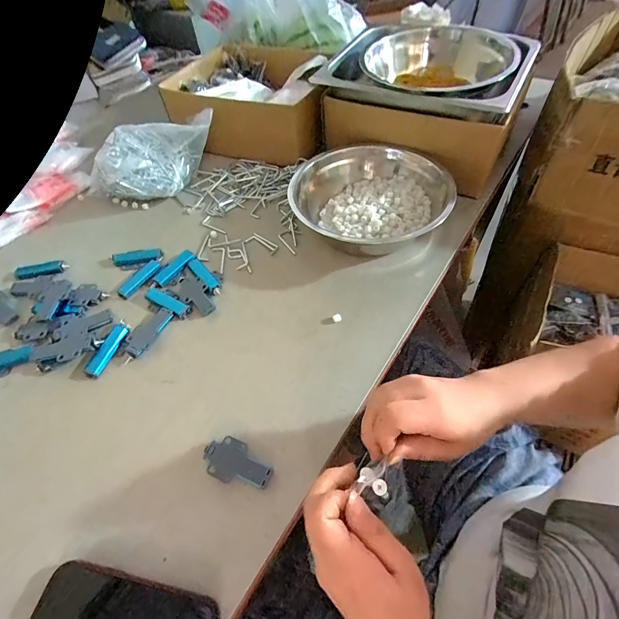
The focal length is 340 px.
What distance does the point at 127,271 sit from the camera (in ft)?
1.84

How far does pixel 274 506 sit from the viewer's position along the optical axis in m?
0.35

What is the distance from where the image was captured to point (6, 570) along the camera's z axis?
1.071 feet

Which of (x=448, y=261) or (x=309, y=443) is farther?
(x=448, y=261)

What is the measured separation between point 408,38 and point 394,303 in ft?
1.64

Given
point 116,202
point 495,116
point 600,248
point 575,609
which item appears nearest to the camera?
point 575,609

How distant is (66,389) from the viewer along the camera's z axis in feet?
1.45

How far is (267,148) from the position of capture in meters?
0.69

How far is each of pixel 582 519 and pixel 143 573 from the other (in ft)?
1.23

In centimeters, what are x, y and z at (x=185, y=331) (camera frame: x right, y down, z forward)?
(-17.3, 3.0, 47.9)

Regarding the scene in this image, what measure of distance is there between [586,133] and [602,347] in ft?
1.06

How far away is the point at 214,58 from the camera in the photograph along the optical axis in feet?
2.60

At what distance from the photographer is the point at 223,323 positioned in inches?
18.71

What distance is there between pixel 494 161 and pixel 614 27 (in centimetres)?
30.9

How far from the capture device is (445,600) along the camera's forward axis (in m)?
0.38

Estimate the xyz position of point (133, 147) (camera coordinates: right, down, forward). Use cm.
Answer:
(-33.4, -30.8, 64.9)

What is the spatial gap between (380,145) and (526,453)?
0.53m

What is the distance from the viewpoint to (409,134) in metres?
0.60

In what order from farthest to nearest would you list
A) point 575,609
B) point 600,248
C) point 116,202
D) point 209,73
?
point 209,73, point 116,202, point 600,248, point 575,609

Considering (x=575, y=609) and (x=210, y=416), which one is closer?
(x=575, y=609)

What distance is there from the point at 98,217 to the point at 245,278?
359 mm

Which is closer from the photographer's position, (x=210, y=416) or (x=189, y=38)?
(x=210, y=416)

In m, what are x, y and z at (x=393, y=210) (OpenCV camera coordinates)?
(0.137, -0.161, 0.556)
